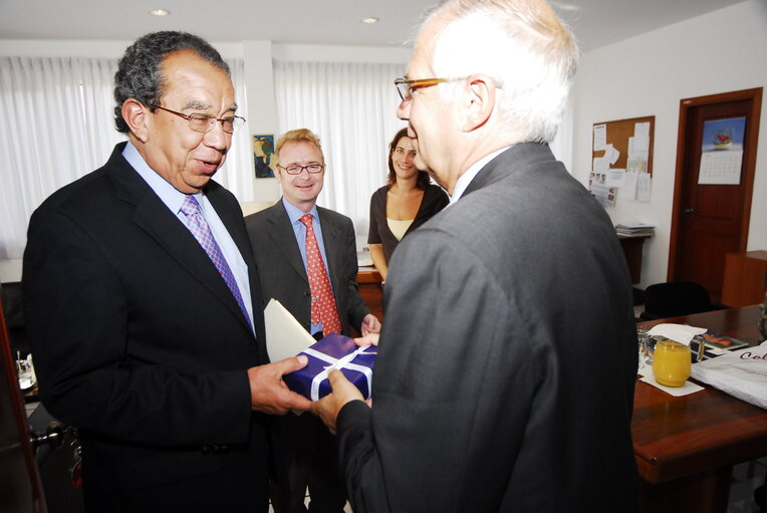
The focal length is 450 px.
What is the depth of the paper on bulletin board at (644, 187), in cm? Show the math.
Opposite edges: (644, 172), (642, 202)
Real size: about 36.0 cm
Size in the image = sqrt((644 - 642)^2 + (202 - 172)^2) = 30 px
Depth = focal length * real size / size in the image = 450 * 36.0 / 30 = 540.0 cm
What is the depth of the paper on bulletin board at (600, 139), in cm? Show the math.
Opposite edges: (600, 124), (599, 150)
Real size: about 36.5 cm
Size in the image = sqrt((600 - 599)^2 + (150 - 124)^2) = 26 px
Depth = focal length * real size / size in the image = 450 * 36.5 / 26 = 631.7 cm
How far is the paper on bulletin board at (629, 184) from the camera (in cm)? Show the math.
Opposite edges: (630, 172), (626, 199)
Real size: about 35.5 cm
Size in the image = sqrt((630 - 626)^2 + (199 - 172)^2) = 27 px
Depth = focal length * real size / size in the image = 450 * 35.5 / 27 = 591.7 cm
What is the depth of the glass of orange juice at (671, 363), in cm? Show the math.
Opposite edges: (670, 340), (670, 387)
Real size: about 14.9 cm
Size in the image = 387 - 340 = 47 px
Depth = focal length * real size / size in the image = 450 * 14.9 / 47 = 142.7 cm
